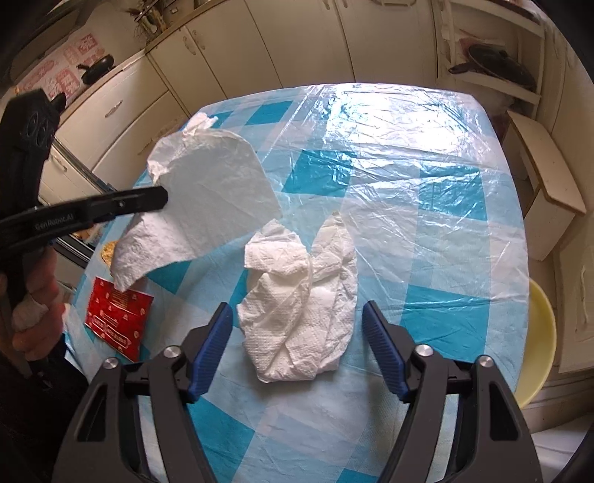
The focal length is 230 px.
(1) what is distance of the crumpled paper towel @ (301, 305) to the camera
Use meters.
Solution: ~0.115 meters
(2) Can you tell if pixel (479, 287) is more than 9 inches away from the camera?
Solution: no
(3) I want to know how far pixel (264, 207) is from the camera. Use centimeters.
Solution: ~16.4 centimeters
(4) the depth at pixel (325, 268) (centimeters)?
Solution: ~12.9 centimeters
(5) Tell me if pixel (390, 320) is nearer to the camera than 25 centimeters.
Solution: yes
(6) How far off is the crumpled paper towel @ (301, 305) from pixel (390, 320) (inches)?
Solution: ~2.0 inches
